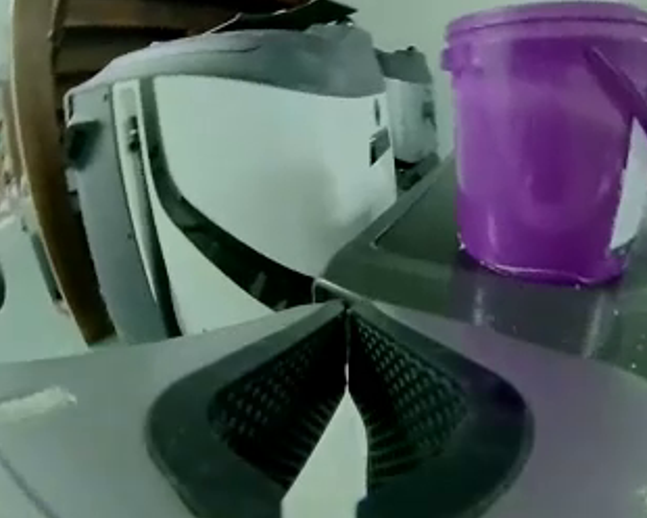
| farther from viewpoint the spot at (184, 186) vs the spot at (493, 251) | The spot at (184, 186) |
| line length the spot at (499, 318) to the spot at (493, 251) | 52 mm |
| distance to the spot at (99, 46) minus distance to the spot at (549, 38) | 933 mm |
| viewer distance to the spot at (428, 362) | 75 mm |
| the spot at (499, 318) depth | 165 mm |
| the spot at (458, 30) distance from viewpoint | 150 mm |
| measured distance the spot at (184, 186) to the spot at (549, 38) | 477 mm |
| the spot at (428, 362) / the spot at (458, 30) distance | 190 mm |
